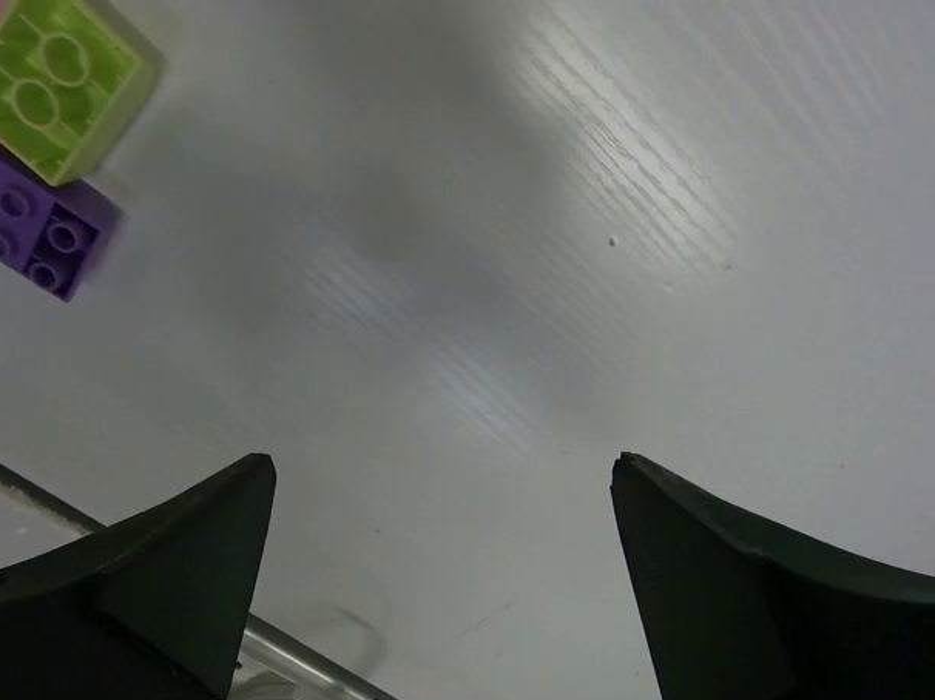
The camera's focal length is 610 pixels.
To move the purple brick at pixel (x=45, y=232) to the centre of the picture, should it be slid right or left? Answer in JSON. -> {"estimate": "right"}
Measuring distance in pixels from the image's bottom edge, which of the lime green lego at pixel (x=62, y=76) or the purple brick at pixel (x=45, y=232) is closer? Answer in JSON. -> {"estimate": "the purple brick"}
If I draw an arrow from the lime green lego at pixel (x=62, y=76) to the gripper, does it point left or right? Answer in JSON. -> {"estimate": "right"}
